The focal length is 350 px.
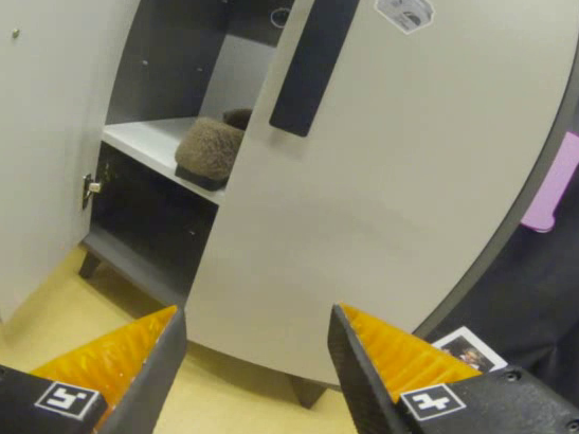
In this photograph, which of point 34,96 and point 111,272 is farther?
point 111,272

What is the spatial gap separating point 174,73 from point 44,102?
294 mm

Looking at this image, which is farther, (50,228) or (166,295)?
(166,295)

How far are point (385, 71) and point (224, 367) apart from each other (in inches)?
20.52

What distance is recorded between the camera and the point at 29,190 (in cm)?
30.1

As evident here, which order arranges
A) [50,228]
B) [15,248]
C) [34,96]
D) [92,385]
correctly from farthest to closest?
[50,228], [15,248], [34,96], [92,385]

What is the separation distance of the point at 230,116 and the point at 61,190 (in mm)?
258

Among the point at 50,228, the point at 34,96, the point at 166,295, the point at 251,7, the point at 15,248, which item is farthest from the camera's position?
the point at 251,7

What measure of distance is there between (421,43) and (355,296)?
0.251m

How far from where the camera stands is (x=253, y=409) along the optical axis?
17.48 inches

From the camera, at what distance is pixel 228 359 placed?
0.518m

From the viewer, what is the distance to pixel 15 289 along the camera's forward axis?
32.3 cm

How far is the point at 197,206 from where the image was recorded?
687 millimetres

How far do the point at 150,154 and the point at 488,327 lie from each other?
1084 mm

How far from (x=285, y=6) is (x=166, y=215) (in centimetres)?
52.0

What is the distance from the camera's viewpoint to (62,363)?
8.2 centimetres

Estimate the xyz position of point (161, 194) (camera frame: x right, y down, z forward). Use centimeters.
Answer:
(-26.3, -5.0, 65.7)

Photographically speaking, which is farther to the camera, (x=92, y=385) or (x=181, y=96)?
(x=181, y=96)

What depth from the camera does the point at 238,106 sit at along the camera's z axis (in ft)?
2.106

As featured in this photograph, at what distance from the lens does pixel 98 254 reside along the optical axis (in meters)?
0.464

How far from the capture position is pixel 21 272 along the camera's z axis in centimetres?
33.0

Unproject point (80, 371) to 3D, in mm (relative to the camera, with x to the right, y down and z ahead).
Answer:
(-62, 58, 81)

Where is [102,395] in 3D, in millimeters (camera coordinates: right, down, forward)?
(-46, 55, 66)
